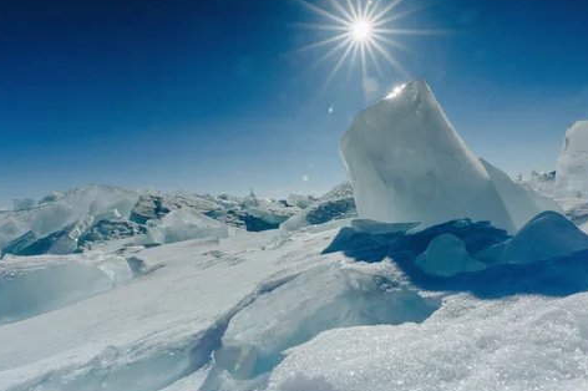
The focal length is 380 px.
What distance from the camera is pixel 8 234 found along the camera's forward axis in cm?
1446

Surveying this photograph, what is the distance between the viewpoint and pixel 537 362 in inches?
43.5

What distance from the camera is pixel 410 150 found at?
3.50 meters

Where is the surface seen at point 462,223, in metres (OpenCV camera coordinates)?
(1.34, 0.22, 3.02)

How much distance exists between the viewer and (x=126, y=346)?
2.14 meters

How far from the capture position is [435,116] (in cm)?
358

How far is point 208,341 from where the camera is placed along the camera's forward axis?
1954mm

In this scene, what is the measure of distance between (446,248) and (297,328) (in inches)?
43.8

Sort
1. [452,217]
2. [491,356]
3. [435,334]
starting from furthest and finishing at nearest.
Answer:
[452,217], [435,334], [491,356]

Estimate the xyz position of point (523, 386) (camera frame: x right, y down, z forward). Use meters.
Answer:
(0.62, 0.52, 1.02)

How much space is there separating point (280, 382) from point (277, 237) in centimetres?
531

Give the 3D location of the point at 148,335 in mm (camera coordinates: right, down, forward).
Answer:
(-870, 843, 2316)

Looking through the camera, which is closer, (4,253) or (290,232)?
(290,232)

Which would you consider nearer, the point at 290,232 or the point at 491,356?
the point at 491,356

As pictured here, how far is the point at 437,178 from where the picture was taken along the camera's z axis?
3.40 m

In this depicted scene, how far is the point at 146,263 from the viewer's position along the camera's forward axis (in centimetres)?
599

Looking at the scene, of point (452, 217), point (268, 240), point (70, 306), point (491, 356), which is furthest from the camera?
point (268, 240)

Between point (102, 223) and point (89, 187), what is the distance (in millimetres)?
3193

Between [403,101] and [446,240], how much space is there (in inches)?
66.7

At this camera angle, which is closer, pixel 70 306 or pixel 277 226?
pixel 70 306

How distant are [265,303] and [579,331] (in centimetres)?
127

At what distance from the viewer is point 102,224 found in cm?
1265

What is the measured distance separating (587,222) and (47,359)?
4335 mm
